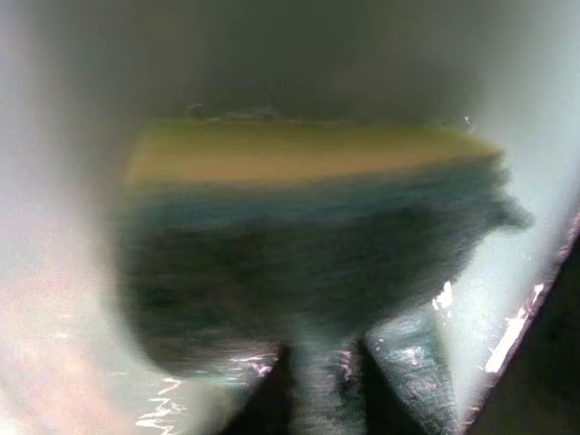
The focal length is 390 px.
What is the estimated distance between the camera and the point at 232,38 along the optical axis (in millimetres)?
66

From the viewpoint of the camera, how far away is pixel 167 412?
11.0cm

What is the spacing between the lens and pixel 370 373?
0.234ft

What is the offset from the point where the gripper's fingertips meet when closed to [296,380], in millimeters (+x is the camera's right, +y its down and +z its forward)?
(-6, -4, -24)

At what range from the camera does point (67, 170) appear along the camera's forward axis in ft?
0.250

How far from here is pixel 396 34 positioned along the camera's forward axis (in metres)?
0.067

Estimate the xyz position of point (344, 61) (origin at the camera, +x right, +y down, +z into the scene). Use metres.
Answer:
(0.010, -0.028, 0.069)

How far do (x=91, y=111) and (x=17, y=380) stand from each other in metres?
0.072

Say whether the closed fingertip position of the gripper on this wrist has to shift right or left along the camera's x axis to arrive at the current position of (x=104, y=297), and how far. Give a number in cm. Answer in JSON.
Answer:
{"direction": "left", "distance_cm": 4.8}

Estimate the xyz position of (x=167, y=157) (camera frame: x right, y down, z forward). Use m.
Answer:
(-0.020, -0.010, 0.068)

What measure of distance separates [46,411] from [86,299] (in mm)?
42

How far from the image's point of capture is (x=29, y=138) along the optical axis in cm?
7.3

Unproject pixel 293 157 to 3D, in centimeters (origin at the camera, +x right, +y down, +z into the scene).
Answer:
(0.1, -1.0, 6.7)

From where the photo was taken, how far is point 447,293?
98mm

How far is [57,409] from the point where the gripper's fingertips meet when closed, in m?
0.071

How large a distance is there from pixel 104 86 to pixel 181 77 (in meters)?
0.013

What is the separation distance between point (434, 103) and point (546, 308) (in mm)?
67

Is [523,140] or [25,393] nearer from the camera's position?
[523,140]

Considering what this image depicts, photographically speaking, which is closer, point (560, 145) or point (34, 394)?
point (560, 145)

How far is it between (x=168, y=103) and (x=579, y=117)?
0.082 metres

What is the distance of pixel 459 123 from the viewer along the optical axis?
0.076 meters

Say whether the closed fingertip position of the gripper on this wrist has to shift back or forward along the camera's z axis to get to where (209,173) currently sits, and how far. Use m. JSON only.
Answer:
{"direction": "back", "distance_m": 0.030}

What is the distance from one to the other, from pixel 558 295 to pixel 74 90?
0.117m

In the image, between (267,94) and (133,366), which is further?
(133,366)

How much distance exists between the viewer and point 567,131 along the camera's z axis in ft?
0.256
